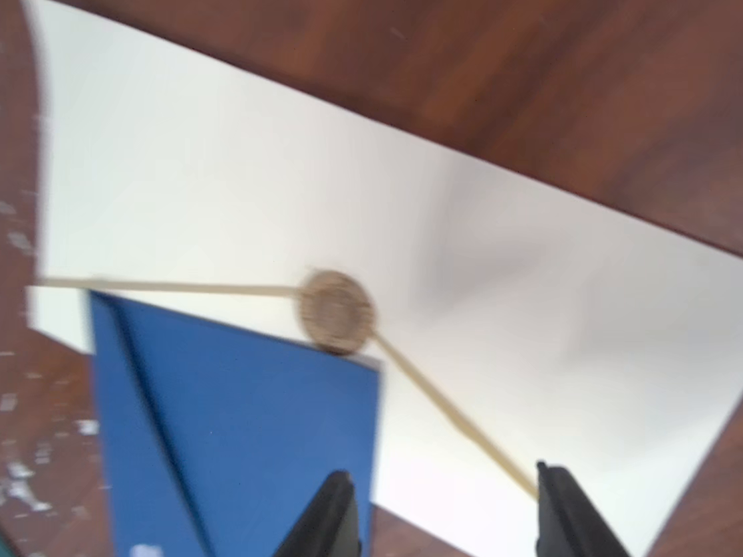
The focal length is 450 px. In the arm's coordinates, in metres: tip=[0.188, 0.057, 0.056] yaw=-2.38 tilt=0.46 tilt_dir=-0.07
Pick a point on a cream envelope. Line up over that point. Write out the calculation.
Cream envelope: at (442, 473)
Where the gripper would land: (470, 403)
Error right in the picture ≈ -0.009 m
Error up in the picture ≈ -0.024 m
Picture right, in the arm's axes = (cos(yaw), sin(yaw)) = (cos(-2.38), sin(-2.38)) = (-0.724, -0.690)
Picture up, in the arm's axes = (-sin(yaw), cos(yaw)) = (0.690, -0.724)
Move = error right * picture right + error up * picture up = -0.009 * (-0.724, -0.690) + (-0.024) * (0.690, -0.724) = (-0.010, 0.024) m
New position = tip + move = (0.188, 0.057) + (-0.010, 0.024) = (0.178, 0.081) m
Distance to move = sqrt((-0.010)^2 + 0.024^2) = 0.026 m
Lined up before moving (within 0.02 m)? 0.026 >= 0.02, so no
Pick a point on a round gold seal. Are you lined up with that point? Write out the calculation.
Round gold seal: at (335, 311)
Where the gripper would land: (470, 403)
Error right in the picture ≈ -0.044 m
Error up in the picture ≈ 0.022 m
Picture right, in the arm's axes = (cos(yaw), sin(yaw)) = (cos(-2.38), sin(-2.38)) = (-0.724, -0.690)
Picture up, in the arm's axes = (-sin(yaw), cos(yaw)) = (0.690, -0.724)
Move = error right * picture right + error up * picture up = -0.044 * (-0.724, -0.690) + 0.022 * (0.690, -0.724) = (0.047, 0.014) m
New position = tip + move = (0.188, 0.057) + (0.047, 0.014) = (0.235, 0.071) m
Distance to move = sqrt(0.047^2 + 0.014^2) = 0.049 m
Lined up (within 0.02 m)? 0.049 >= 0.02, so no
